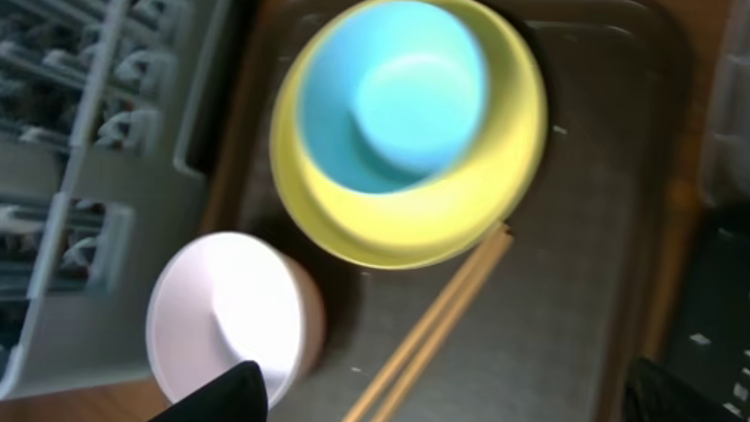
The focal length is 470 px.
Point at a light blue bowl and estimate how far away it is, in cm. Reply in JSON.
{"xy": [392, 92], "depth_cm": 32.3}
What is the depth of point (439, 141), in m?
0.309
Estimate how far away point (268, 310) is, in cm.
33.5
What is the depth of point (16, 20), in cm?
43.4
